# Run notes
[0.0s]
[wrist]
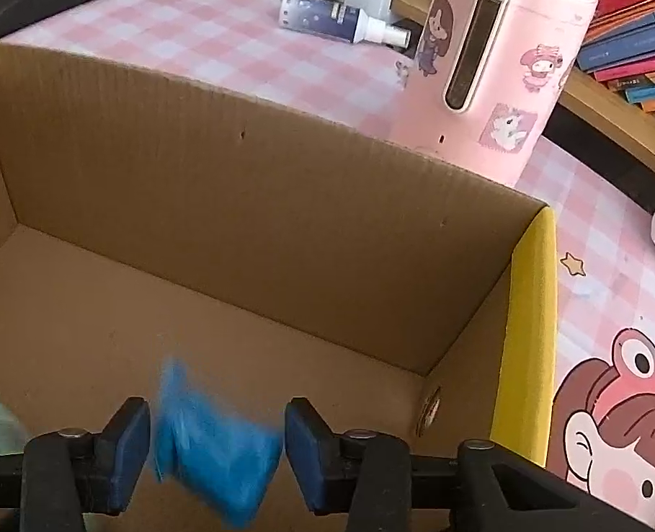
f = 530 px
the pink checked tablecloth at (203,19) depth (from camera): 17.4 inches
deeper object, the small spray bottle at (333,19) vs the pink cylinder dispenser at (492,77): The small spray bottle
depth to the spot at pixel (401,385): 9.7 inches
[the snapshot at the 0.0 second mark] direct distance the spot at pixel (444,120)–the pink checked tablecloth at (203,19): 11.2 inches
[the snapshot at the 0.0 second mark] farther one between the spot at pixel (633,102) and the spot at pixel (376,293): The spot at pixel (633,102)
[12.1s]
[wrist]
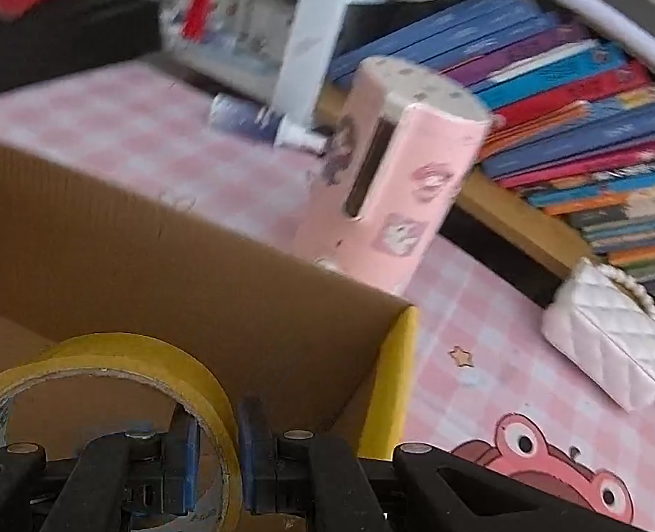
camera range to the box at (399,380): 7.0 inches
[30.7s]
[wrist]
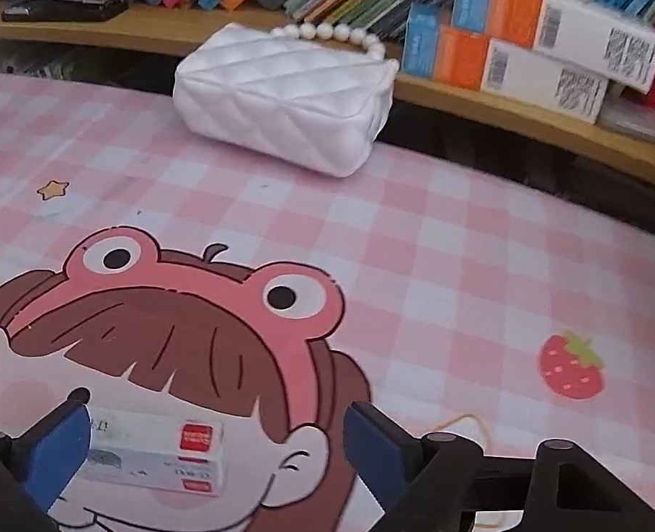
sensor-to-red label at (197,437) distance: 6.3 inches
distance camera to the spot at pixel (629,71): 11.8 inches
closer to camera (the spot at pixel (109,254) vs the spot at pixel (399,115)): The spot at pixel (109,254)
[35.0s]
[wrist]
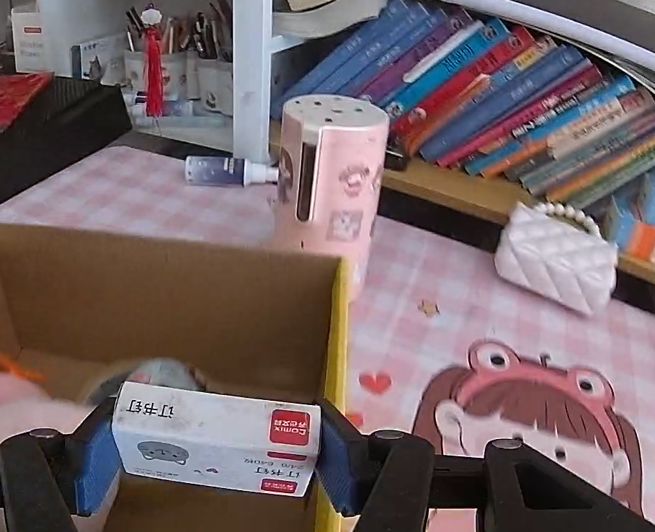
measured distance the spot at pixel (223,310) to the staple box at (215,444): 8.6 inches
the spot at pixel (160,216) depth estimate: 21.4 inches
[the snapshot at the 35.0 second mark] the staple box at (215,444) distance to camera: 4.5 inches
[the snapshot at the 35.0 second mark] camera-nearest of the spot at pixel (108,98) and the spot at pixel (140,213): The spot at pixel (140,213)
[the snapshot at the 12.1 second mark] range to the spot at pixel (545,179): 20.1 inches
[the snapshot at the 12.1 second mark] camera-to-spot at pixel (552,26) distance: 17.5 inches
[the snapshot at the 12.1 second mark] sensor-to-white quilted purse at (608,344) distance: 15.1 inches
